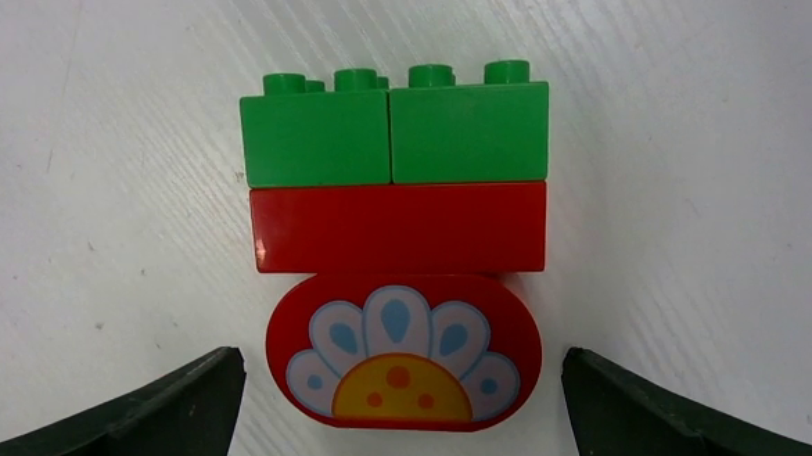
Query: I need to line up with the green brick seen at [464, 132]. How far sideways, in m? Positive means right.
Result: 0.013
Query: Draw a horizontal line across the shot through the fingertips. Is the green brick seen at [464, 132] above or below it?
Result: above
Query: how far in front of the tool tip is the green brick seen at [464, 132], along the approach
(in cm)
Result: 1.2
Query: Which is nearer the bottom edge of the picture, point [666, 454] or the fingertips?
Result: point [666, 454]
